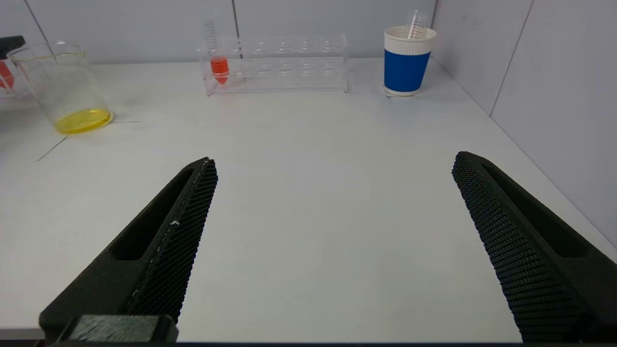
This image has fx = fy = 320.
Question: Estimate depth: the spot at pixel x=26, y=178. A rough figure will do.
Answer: ~36 cm

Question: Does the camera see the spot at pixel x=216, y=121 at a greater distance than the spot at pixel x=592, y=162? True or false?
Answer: true

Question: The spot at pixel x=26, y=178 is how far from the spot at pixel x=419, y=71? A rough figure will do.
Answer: ~53 cm

